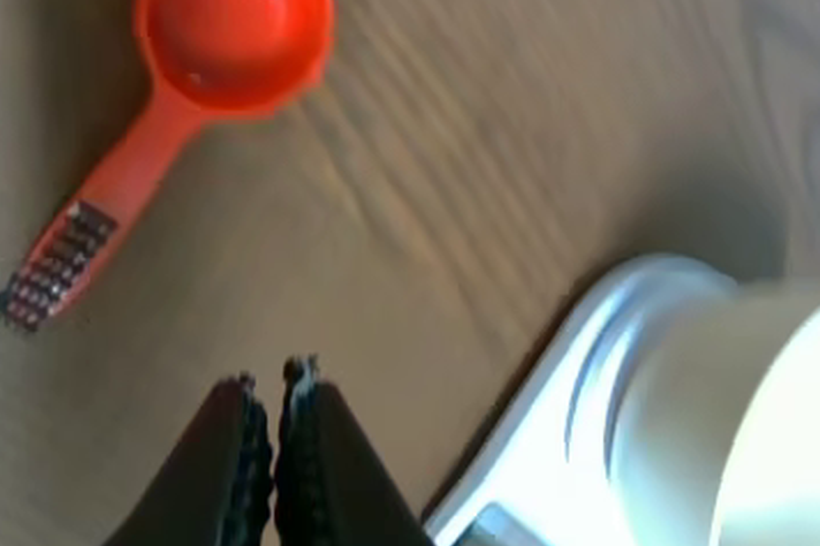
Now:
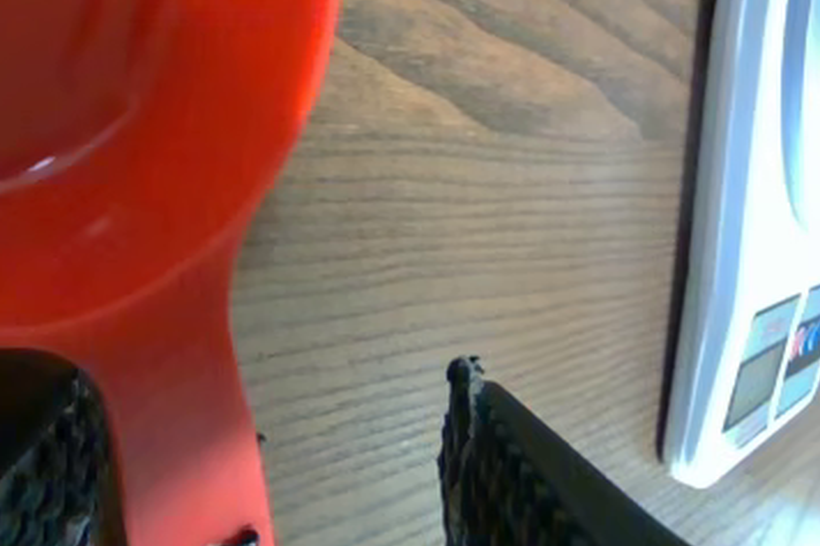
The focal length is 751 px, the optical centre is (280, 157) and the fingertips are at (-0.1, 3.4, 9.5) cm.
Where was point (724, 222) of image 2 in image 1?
[509, 428]
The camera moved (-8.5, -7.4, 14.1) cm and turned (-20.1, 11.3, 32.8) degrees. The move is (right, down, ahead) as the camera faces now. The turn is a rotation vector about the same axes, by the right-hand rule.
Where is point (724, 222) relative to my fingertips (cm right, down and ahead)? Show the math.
Same point in image 1: (509, 428)
Lens distortion: small
Without the rotation = (509, 428) rotated by (20.1, -11.3, -32.8) degrees = (385, 48)
Shift in x = 385 - 724 = -339 px
Pixels from centre = 385 - 280 = 105 px
Depth = (focal length * move right - pixels from centre * move ahead) / shift = (751 * (-8.5) - 105 * 14.1) / (-339) = (-6383.5 - 1480.5) / (-339) = -7864 / (-339) = 23.2 cm
Right of the camera ≈ 13.9 cm
Down from the camera ≈ 2.0 cm
From the fingertips = (right, down, depth) - fingertips = (13.9, 2.0, 23.2) - (-0.1, 3.4, 9.5) = (14.0, -1.4, 13.7) cm
If I closed now, would that point be between the fingertips? no
